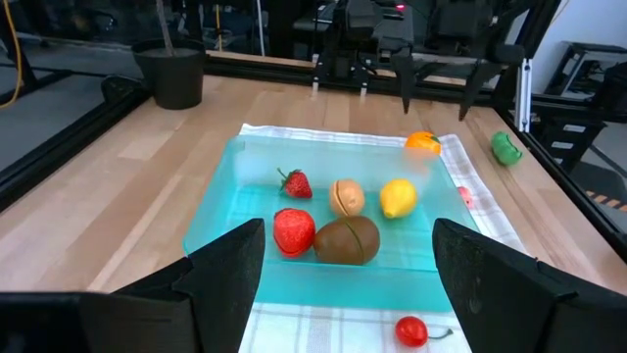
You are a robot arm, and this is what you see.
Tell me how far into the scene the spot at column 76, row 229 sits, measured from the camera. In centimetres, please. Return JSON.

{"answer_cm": 33}

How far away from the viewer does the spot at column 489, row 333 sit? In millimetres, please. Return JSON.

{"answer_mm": 73}

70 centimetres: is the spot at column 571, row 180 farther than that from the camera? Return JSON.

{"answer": false}

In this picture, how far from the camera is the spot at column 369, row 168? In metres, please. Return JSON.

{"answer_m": 0.41}

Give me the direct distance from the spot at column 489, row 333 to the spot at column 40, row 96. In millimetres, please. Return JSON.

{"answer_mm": 2955}

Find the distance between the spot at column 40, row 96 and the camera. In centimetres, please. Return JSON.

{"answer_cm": 219}

